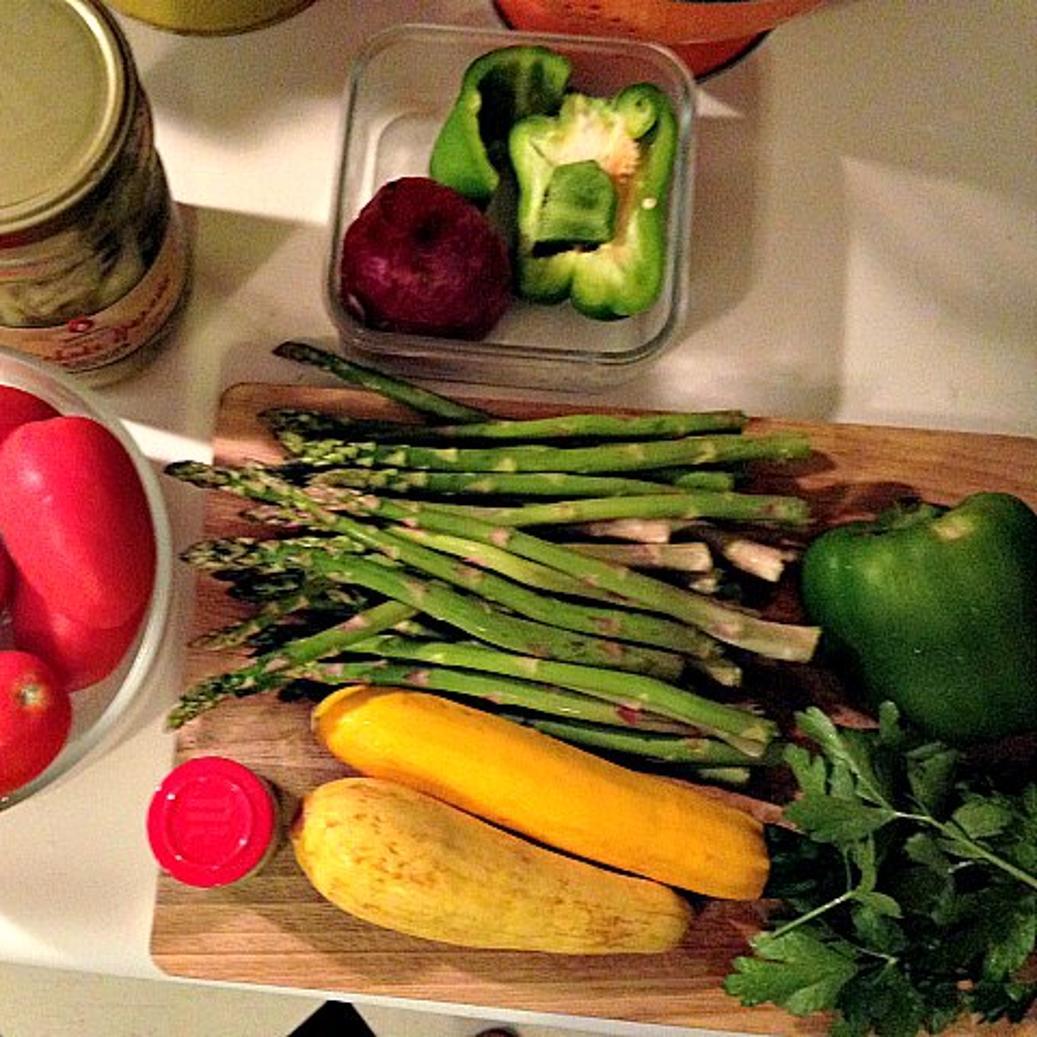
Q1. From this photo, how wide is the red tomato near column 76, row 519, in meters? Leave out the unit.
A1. 0.045

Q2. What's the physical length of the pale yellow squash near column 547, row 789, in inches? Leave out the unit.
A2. 6.0

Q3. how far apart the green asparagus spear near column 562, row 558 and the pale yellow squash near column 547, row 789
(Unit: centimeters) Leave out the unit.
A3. 7.5

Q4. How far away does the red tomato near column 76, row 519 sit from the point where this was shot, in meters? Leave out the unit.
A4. 0.584

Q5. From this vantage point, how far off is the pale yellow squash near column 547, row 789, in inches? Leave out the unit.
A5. 24.2

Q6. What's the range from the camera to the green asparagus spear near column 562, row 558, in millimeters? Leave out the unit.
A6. 631

